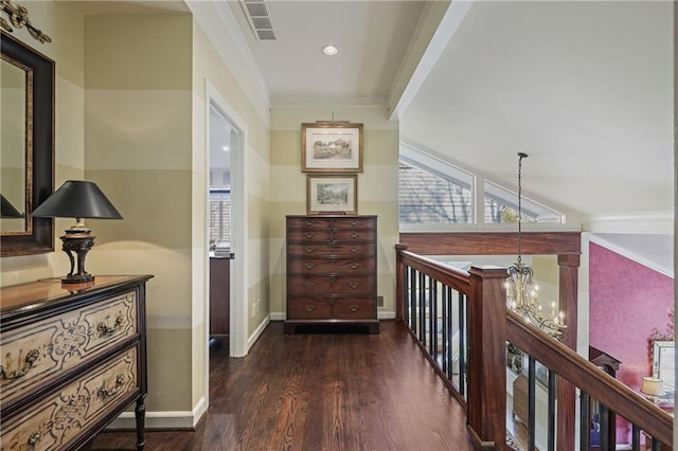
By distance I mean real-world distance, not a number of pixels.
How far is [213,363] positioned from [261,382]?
618 mm

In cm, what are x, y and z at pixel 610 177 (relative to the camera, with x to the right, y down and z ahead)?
(317, -56, 406)

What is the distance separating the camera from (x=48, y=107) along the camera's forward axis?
1.69 metres

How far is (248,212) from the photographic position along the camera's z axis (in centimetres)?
323

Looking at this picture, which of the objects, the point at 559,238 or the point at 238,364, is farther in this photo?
the point at 559,238

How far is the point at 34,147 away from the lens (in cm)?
162

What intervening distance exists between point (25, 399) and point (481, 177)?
5.60 meters

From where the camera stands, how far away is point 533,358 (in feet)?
5.24

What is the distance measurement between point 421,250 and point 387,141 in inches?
70.9

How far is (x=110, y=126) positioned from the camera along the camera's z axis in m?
1.96

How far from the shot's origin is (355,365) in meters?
2.83

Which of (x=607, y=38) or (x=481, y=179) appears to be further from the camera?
(x=481, y=179)

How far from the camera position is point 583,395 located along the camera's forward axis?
1.38 metres

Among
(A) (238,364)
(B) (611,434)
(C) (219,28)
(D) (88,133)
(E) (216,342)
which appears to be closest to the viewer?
(B) (611,434)

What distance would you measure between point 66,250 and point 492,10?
2840 mm

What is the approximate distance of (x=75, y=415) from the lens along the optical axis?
1.33m

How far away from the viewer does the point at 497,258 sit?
20.6 feet

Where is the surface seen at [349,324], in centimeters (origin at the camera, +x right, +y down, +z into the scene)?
(11, 104, 366)

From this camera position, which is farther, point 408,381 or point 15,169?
point 408,381

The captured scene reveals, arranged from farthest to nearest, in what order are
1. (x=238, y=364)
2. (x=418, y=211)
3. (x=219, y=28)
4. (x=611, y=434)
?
(x=418, y=211) > (x=238, y=364) > (x=219, y=28) > (x=611, y=434)

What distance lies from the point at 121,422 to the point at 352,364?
5.29 feet

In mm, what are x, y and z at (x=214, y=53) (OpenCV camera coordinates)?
(-833, -1152, 2326)

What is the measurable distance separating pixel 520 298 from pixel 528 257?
9.45 ft
